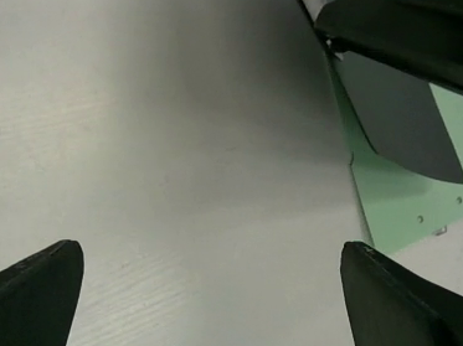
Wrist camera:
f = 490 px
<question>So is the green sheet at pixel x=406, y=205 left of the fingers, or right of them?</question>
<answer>right</answer>
